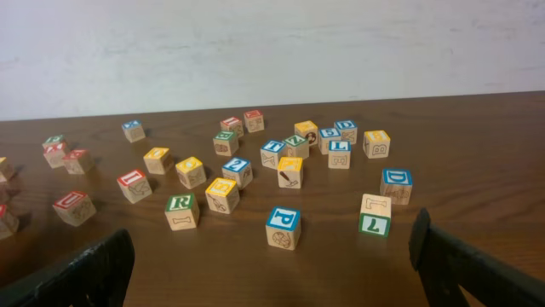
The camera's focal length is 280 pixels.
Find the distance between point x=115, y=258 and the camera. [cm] 8.3 centimeters
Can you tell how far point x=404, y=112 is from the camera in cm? 53.2 centimeters
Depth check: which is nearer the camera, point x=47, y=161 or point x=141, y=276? Point x=141, y=276
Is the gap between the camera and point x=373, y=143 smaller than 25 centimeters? No
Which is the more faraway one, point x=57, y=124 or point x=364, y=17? Point x=57, y=124
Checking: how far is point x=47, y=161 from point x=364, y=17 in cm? 64.2 centimeters
